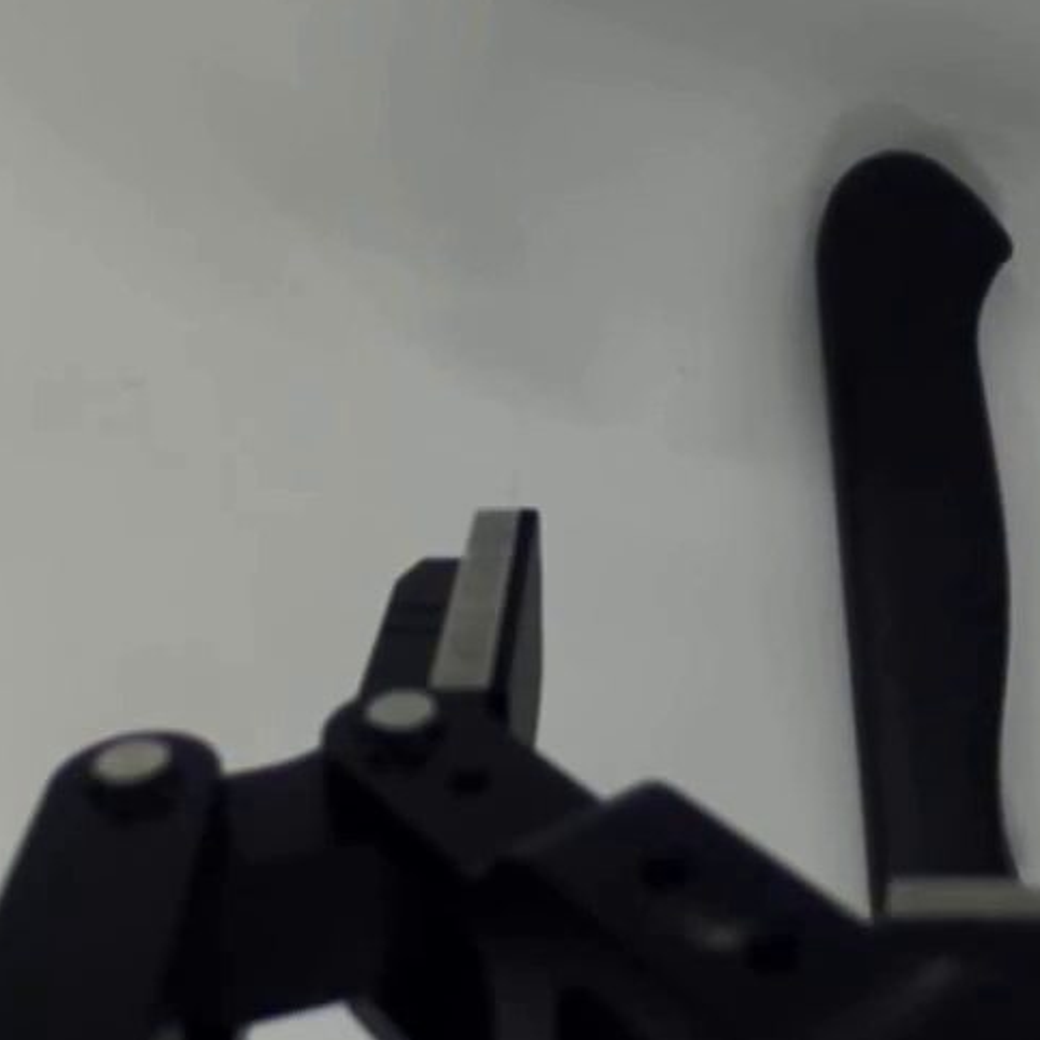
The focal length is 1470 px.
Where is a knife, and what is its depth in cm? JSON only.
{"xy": [918, 513], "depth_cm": 18.2}
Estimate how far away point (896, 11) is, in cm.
18.6
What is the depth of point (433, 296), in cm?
18.6
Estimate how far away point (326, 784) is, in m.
0.11
